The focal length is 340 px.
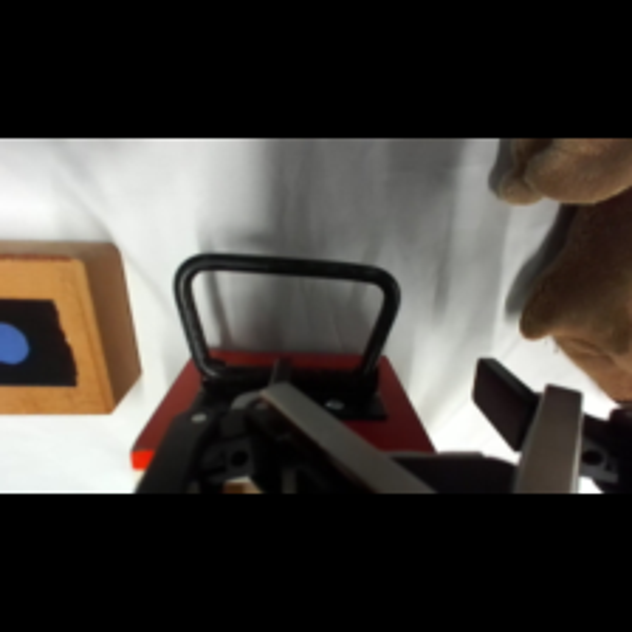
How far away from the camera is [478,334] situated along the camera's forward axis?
21.9cm

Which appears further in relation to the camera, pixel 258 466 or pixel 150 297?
pixel 150 297

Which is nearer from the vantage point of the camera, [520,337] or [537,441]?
[537,441]

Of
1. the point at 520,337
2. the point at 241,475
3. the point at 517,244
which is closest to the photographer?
the point at 241,475

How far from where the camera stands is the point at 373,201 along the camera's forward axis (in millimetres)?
187

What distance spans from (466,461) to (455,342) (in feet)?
0.485

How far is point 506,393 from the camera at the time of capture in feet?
0.401

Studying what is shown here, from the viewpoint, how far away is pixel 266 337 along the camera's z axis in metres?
0.212

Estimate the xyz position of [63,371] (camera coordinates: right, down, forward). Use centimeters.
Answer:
(-13.2, 2.6, 17.7)

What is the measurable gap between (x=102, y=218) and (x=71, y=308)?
0.053 meters

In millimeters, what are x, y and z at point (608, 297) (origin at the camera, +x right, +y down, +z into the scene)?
(145, -11, 170)

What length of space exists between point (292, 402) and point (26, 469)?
0.841 ft

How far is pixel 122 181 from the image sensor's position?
0.179 meters

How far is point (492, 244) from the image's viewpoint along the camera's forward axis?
0.652ft

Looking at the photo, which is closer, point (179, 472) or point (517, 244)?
point (179, 472)

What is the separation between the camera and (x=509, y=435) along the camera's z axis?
0.121 m

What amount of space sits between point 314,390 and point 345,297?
2.50 inches

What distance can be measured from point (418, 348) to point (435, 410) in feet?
0.169

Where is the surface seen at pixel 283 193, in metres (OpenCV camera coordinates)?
(-0.018, -0.068, 0.183)

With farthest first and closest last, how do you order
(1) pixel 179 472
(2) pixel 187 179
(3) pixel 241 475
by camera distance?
(2) pixel 187 179, (3) pixel 241 475, (1) pixel 179 472

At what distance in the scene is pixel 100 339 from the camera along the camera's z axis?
0.174 m

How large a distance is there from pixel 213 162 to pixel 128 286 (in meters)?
0.086

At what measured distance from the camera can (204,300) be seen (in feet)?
0.663
